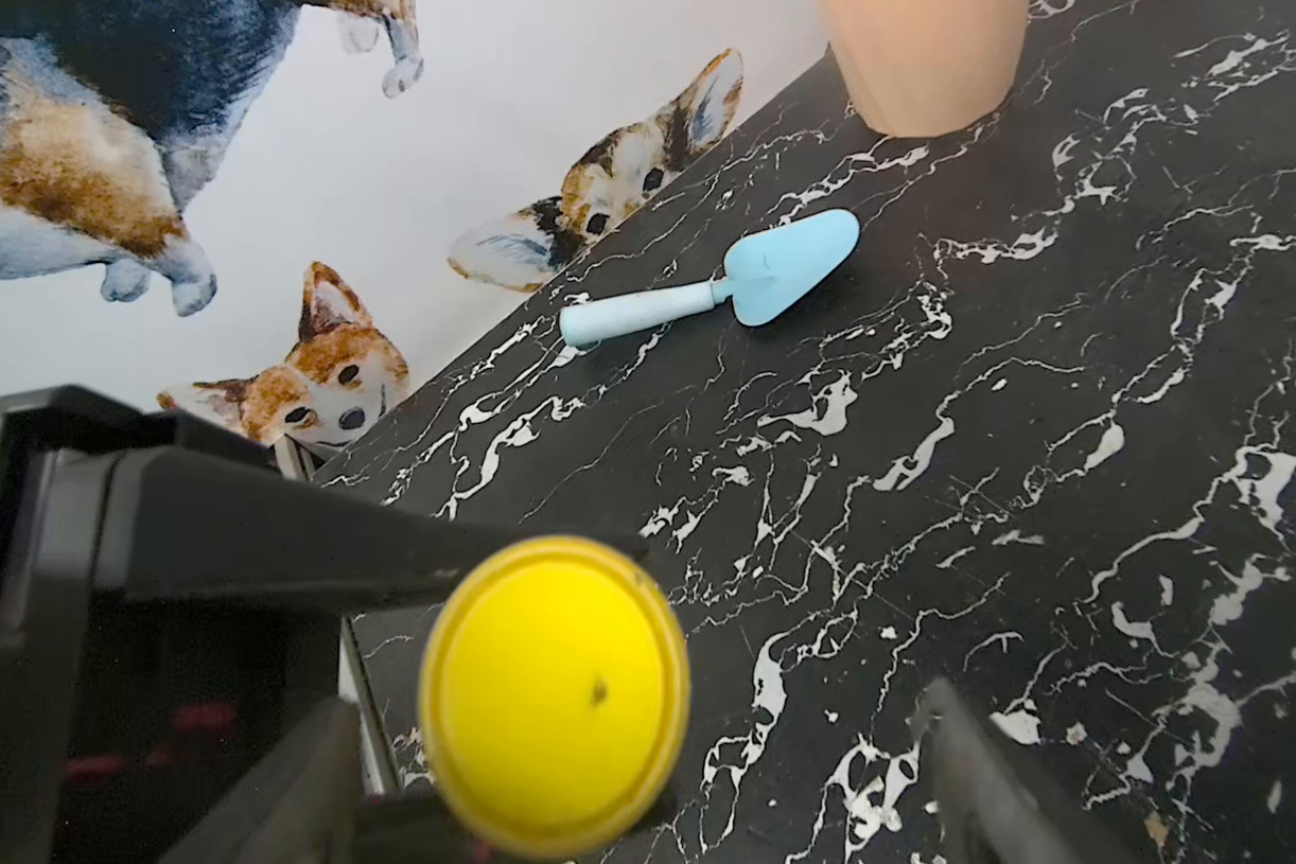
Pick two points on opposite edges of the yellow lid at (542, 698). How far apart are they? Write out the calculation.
Actual size ≈ 3.3 cm
Edge pixels: (419, 698), (688, 698)
Size in the image = 688 - 419 = 269 px
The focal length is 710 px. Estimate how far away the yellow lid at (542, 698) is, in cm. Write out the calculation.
Distance = focal length * actual size / size in the image = 710 * 3.3 / 269 = 8.7 cm
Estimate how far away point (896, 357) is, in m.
0.40
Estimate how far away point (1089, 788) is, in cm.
26.6
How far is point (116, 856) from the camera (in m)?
0.10
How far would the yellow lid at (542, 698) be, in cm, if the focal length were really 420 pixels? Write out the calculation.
Distance = focal length * actual size / size in the image = 420 * 3.3 / 269 = 5.2 cm
